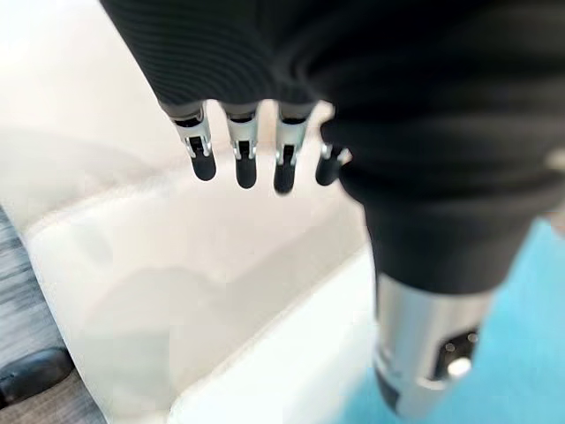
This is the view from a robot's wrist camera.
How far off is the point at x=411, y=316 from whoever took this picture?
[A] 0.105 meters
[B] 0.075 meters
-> [B] 0.075 meters
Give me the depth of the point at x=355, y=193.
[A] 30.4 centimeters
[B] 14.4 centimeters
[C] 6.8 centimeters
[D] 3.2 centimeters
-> [C] 6.8 centimeters
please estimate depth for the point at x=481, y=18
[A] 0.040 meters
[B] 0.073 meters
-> [A] 0.040 meters
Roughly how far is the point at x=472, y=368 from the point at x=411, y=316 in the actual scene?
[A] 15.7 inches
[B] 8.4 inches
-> [B] 8.4 inches
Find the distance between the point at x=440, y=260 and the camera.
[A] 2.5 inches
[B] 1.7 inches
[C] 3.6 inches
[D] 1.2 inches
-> [A] 2.5 inches
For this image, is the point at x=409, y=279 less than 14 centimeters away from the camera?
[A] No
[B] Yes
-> [B] Yes
